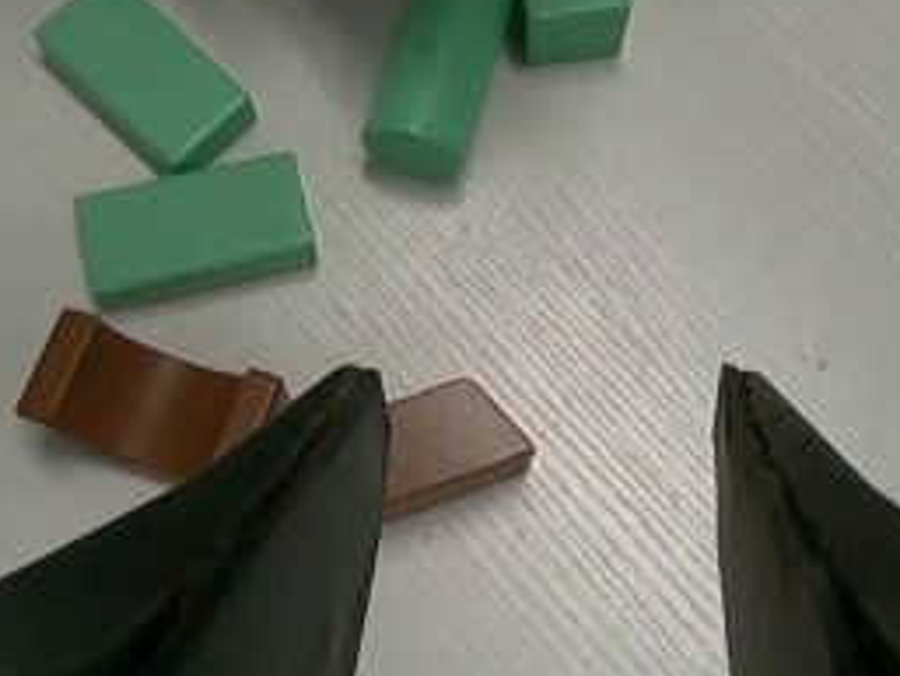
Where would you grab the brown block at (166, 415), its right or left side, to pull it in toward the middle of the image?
Right.
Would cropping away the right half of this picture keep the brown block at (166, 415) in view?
Yes.
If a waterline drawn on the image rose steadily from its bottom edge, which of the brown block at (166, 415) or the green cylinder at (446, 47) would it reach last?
The green cylinder.
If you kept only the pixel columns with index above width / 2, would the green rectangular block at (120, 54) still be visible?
No.
